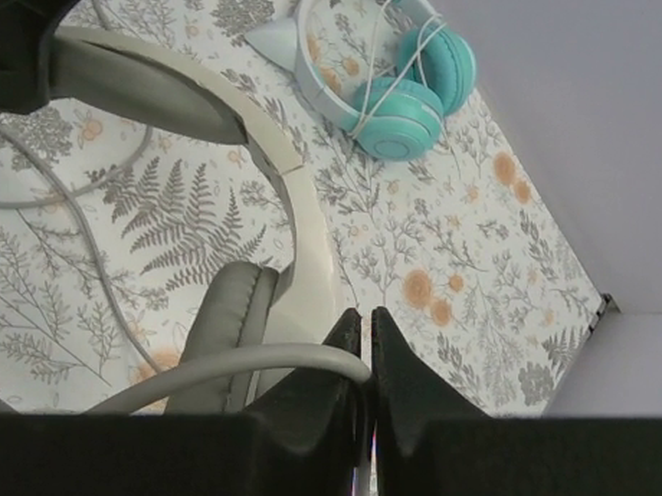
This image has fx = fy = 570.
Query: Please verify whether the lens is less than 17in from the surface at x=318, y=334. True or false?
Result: true
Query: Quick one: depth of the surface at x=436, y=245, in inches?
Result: ~23.6in
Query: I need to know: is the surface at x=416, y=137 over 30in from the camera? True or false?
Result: false
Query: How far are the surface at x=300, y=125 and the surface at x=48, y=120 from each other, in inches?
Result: ~8.1in
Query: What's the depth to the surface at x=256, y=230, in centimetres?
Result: ~48.9cm
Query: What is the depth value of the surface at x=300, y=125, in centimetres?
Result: ~52.0cm
